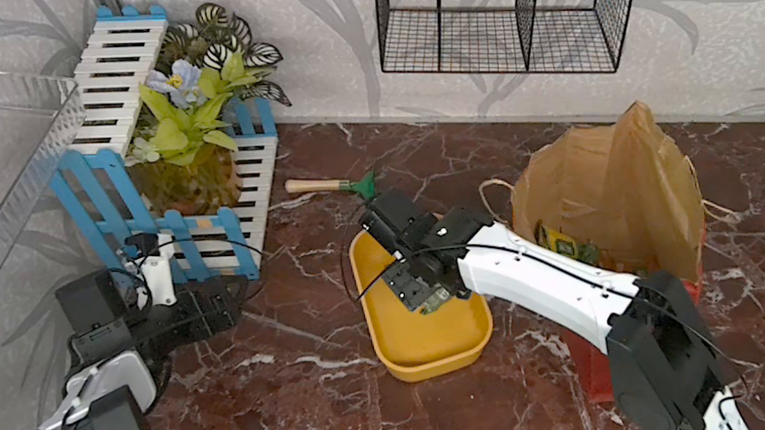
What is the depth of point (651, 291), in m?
0.59
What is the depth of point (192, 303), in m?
0.80
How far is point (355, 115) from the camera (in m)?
1.27
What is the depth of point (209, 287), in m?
0.82
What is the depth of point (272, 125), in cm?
118.5
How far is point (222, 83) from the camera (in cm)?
95.4
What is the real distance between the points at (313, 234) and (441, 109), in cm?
34.4
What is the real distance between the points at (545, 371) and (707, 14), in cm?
64.6
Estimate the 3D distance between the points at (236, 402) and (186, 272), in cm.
21.9
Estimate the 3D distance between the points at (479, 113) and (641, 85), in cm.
30.5
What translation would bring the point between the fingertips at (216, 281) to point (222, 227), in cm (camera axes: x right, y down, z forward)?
0.0, -7.2, 2.1
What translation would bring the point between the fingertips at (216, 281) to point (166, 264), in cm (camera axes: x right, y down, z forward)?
-3.0, -3.5, -9.0
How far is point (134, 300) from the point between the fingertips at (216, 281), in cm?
11.0
